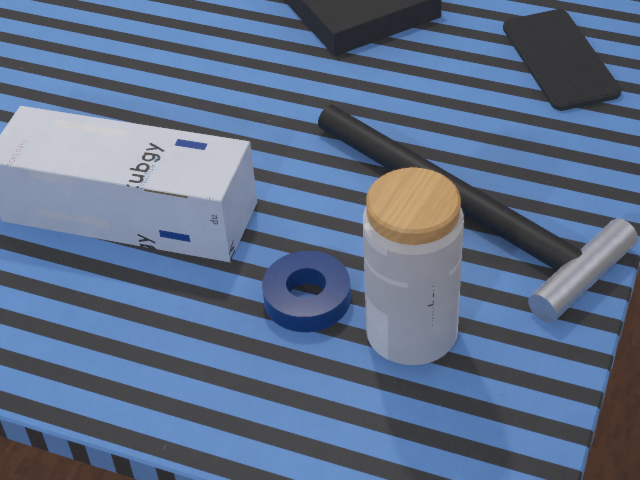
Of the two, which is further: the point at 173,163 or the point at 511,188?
the point at 511,188

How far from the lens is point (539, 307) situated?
37.08 inches

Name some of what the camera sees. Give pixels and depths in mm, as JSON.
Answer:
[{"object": "jar", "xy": [412, 265], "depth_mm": 837}, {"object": "hammer", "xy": [502, 220], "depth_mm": 994}]

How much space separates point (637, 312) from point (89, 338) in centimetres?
133.6

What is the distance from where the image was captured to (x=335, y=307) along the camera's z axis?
94.4cm

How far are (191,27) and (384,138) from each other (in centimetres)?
28.4

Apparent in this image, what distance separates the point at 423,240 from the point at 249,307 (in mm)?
203

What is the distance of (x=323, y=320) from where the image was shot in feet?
3.103

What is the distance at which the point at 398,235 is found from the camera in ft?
2.698

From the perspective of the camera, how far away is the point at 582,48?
46.05 inches

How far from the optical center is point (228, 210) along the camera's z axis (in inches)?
38.52

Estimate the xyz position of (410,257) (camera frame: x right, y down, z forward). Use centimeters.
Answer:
(6.2, 1.2, 83.1)

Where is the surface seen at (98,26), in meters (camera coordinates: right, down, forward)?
(-0.228, -0.220, 1.246)

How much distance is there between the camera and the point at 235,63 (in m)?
1.193

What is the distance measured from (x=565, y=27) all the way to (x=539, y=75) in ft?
0.265

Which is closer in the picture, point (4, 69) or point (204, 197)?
point (204, 197)

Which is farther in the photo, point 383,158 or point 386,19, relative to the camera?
point 386,19

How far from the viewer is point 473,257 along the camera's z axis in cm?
99.9
